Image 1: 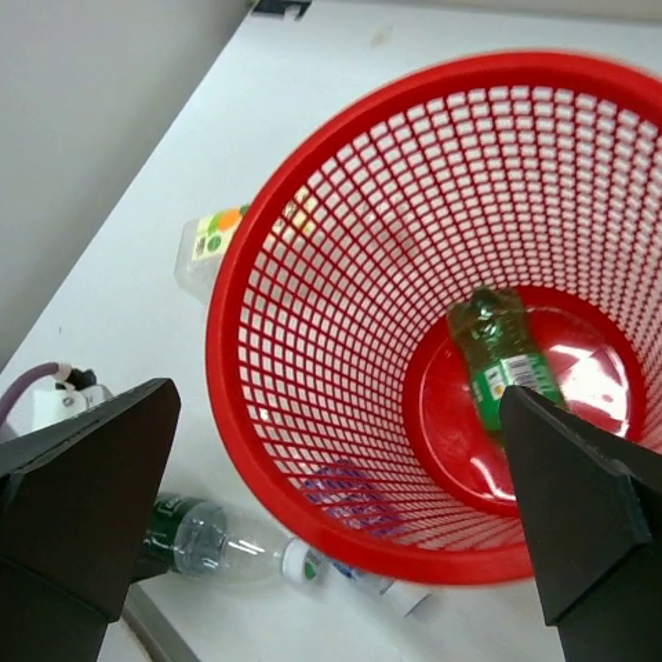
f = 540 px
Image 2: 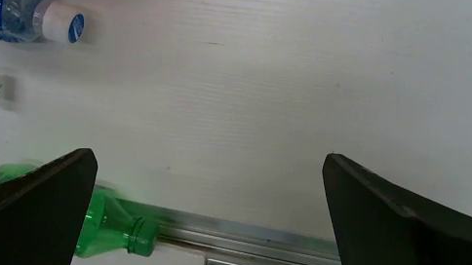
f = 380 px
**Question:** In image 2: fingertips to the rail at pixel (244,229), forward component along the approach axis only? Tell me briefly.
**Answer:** 57 millimeters or so.

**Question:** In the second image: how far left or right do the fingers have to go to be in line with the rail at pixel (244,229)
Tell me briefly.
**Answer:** About 23 millimeters to the right.

